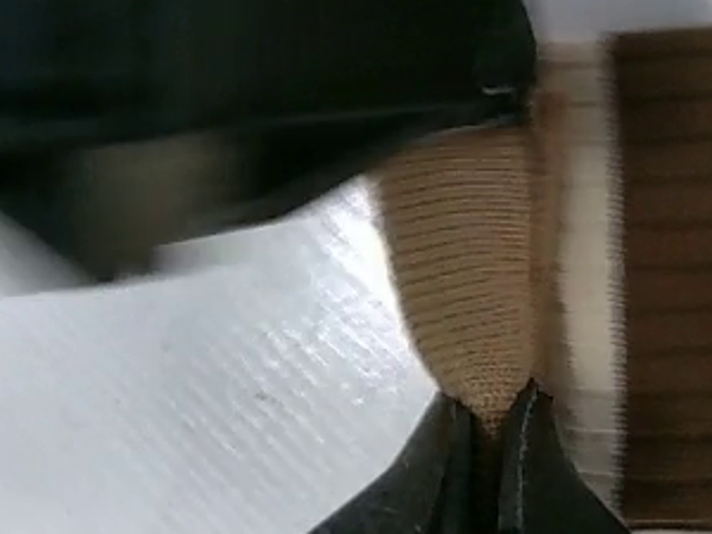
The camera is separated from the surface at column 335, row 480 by 6.6 inches.
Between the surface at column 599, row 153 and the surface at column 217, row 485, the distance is 3.6 inches.
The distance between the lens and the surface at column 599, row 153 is 5.6 inches.
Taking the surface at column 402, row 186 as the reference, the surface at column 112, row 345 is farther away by 1.6 inches.
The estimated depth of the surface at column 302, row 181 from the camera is 3.8 inches.
